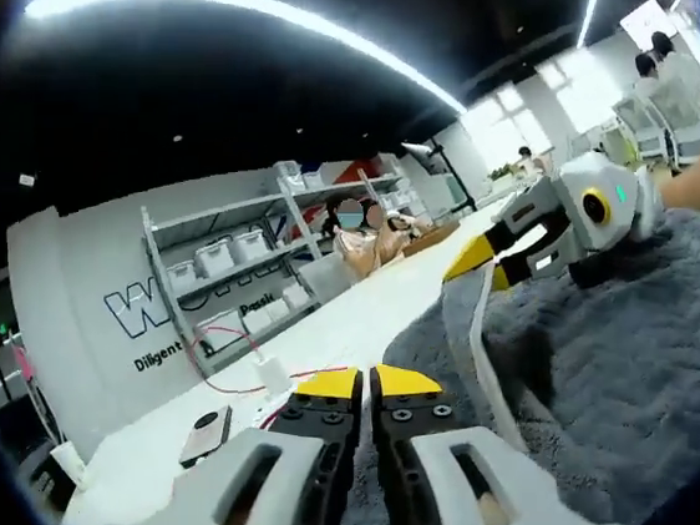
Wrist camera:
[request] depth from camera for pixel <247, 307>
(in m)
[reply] I'd estimate 2.62m.
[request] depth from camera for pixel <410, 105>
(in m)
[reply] I'd estimate 3.78m.
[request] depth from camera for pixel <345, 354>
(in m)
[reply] I'd estimate 0.41m.
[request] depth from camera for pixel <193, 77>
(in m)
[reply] I'd estimate 1.41m.
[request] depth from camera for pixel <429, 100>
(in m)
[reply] I'd estimate 3.84m.
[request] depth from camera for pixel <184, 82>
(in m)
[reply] I'd estimate 1.40m.
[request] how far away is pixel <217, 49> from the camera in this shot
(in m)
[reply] Looks like 1.28m.
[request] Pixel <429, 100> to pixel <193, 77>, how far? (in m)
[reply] Looks like 3.85m.
